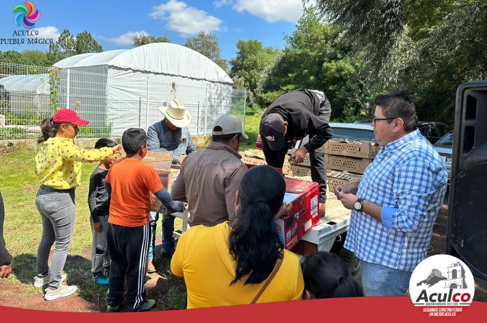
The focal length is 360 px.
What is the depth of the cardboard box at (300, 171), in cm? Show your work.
Opposite edges: (290, 170), (310, 170)
Actual size ≈ 35.8 cm
Size in the image = 310 - 290 = 20 px
Distance from the camera = focal length × actual size / size in the image = 360 × 35.8 / 20 = 644.4 cm
